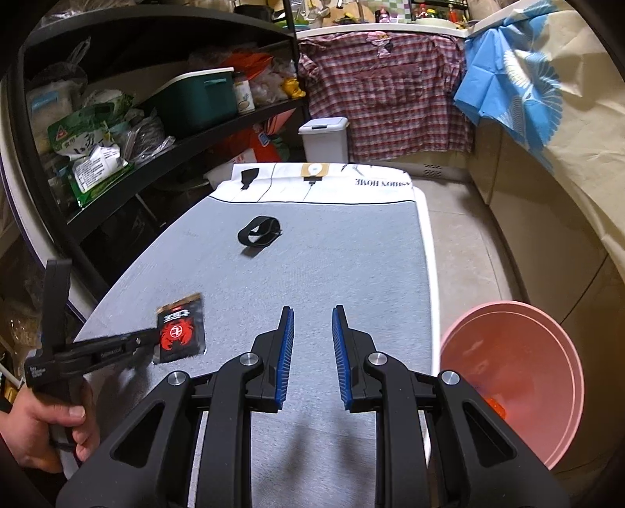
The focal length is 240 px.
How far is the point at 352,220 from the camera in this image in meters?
0.362

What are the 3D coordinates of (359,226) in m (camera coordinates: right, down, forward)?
(0.070, -0.045, 0.348)

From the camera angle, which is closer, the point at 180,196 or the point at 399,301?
the point at 399,301

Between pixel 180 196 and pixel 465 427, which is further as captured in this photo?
pixel 180 196

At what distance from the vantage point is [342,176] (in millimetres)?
462

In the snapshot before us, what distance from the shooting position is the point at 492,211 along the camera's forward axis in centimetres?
68.8

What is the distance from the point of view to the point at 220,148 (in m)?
0.686

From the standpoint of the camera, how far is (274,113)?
75.4 cm

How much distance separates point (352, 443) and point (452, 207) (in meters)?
1.035

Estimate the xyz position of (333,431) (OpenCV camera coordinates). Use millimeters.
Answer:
(16, 136, 149)

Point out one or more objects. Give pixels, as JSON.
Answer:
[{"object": "pink basin", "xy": [547, 351]}]

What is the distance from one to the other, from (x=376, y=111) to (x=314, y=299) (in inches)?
40.97

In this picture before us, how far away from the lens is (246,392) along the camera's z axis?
6.3cm

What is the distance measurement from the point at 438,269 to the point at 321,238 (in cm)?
51.1

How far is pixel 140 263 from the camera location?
1.103ft

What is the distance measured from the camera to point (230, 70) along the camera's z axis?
514mm

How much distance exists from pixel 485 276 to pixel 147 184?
35.99 inches

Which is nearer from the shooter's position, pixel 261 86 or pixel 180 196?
pixel 180 196
